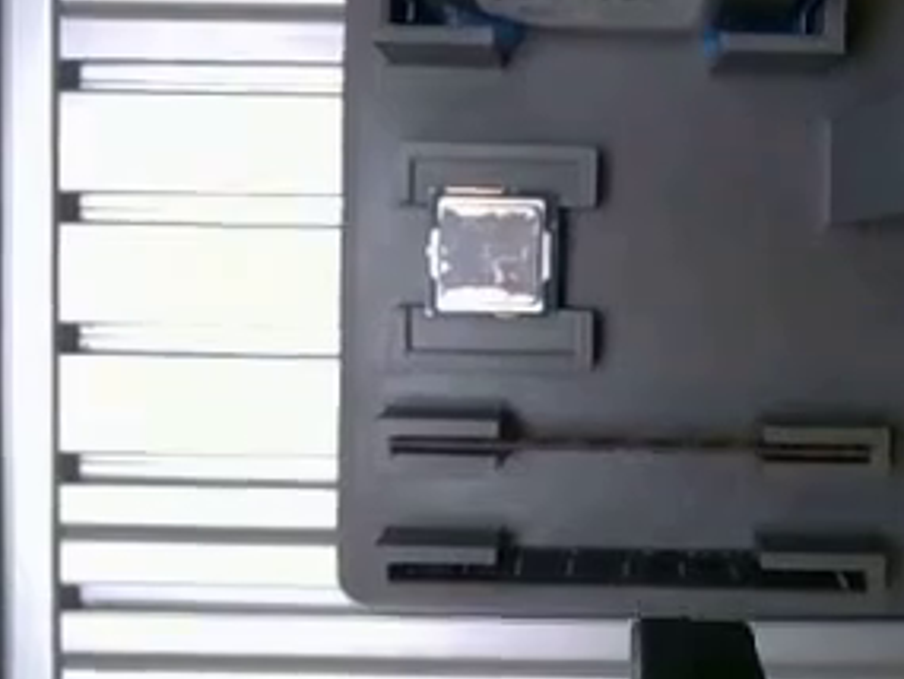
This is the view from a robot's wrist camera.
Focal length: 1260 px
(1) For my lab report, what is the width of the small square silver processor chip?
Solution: 0.034 meters
